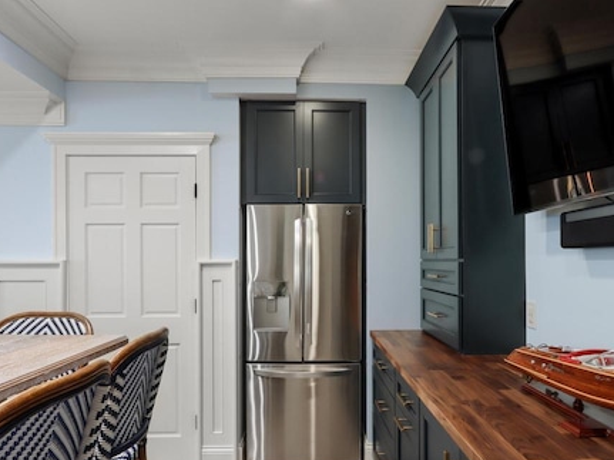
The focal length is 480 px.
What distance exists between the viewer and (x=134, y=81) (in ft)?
9.91

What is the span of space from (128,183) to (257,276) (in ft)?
3.15

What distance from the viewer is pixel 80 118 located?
3021mm

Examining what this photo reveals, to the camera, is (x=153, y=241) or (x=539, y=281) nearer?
(x=539, y=281)

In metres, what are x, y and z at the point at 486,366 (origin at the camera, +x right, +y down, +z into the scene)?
(0.68, 0.52, 1.75)

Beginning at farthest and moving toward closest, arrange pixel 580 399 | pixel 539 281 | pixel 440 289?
pixel 440 289 → pixel 539 281 → pixel 580 399

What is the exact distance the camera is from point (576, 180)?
4.39 ft

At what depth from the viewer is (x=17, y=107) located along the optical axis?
2958 mm

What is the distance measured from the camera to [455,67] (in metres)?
2.09

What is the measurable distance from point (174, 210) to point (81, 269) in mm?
663

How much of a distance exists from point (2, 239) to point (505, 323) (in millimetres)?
2867

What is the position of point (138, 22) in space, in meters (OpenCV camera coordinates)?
(-0.85, -1.05, 2.56)

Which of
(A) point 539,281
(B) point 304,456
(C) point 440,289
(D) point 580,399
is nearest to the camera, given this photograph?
(D) point 580,399

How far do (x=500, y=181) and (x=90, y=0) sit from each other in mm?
2070

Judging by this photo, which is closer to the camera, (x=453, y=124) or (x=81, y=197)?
(x=453, y=124)

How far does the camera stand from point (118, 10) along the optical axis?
8.07 ft

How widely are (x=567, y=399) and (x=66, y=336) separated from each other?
1.83 metres

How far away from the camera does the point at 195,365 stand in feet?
9.43

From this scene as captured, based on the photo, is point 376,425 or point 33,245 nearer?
point 376,425

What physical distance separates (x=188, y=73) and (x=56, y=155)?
3.07 ft

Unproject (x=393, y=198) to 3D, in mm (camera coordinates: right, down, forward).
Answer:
(532, -187, 2904)

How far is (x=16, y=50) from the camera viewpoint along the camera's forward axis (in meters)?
2.60

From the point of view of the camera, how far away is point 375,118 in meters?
2.95
